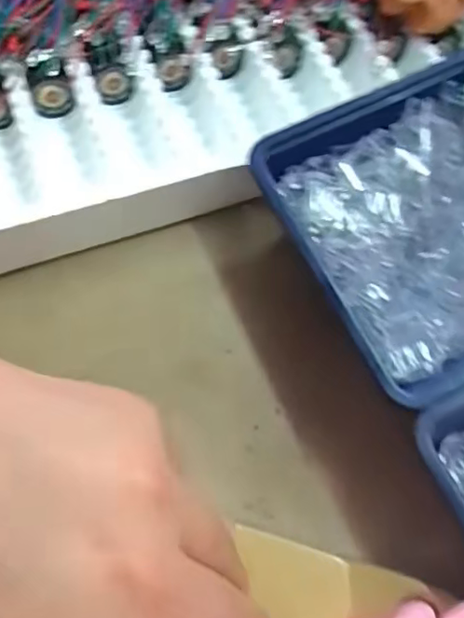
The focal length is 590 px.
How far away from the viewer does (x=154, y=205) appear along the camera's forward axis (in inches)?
11.42

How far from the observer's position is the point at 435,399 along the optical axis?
0.753 feet

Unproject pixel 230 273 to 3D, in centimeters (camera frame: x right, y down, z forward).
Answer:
(-0.1, -1.8, 30.8)

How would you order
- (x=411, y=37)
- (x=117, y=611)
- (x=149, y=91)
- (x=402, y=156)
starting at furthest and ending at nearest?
1. (x=411, y=37)
2. (x=149, y=91)
3. (x=402, y=156)
4. (x=117, y=611)

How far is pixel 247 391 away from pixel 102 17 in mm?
218

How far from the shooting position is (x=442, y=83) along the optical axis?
0.946 feet

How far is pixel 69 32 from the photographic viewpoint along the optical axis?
0.322 m

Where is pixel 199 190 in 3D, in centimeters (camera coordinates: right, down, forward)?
(-1.6, -5.9, 29.5)

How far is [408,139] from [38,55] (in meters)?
0.194

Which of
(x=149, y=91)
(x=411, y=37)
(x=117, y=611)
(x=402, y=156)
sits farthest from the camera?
(x=411, y=37)

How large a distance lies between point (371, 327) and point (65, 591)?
0.167 meters

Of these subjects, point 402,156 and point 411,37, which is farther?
point 411,37

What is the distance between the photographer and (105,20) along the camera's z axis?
326mm

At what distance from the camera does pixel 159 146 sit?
1.011 feet

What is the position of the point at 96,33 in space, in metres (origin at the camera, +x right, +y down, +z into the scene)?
(-0.073, -0.150, 0.323)

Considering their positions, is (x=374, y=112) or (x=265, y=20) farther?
(x=265, y=20)

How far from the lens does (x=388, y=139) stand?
278 millimetres

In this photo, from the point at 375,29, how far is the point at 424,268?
16.2 cm

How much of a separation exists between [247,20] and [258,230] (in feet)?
0.416

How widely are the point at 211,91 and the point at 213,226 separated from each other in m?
0.075

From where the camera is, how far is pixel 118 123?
336 millimetres

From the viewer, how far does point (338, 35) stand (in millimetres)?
346
